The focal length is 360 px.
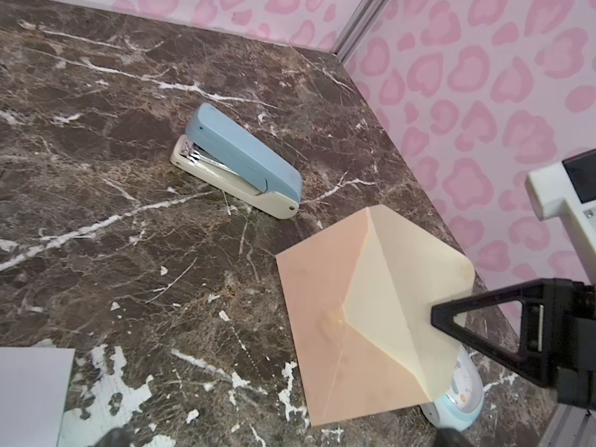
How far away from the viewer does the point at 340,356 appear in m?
0.311

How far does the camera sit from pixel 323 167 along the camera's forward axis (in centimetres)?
55.0

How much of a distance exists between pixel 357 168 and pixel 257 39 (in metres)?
0.278

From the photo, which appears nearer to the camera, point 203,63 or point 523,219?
point 203,63

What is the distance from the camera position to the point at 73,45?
0.408 metres

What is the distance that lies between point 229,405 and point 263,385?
37 mm

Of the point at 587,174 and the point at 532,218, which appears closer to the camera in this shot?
the point at 587,174

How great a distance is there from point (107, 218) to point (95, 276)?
5.6cm

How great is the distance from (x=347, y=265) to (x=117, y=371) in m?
0.199

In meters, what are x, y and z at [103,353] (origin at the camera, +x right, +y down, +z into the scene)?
(-0.150, 0.093, 0.268)

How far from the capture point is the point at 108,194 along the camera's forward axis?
0.338 m

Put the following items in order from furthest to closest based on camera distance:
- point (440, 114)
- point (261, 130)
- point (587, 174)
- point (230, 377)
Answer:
point (440, 114) → point (261, 130) → point (230, 377) → point (587, 174)

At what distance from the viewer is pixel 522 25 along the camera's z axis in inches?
23.75

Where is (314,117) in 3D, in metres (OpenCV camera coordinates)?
(0.024, -0.161, 0.608)

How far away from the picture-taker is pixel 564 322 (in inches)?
9.11

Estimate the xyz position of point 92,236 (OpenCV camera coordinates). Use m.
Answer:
(-0.180, 0.011, 0.309)

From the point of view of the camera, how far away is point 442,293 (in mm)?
295

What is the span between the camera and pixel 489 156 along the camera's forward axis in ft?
2.173

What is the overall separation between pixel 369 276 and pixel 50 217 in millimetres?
272

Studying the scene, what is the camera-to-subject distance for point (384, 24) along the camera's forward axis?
75.8 centimetres

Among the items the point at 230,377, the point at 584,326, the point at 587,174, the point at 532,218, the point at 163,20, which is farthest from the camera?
the point at 532,218

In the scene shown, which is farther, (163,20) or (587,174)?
(163,20)

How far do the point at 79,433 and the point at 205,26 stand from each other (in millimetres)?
553
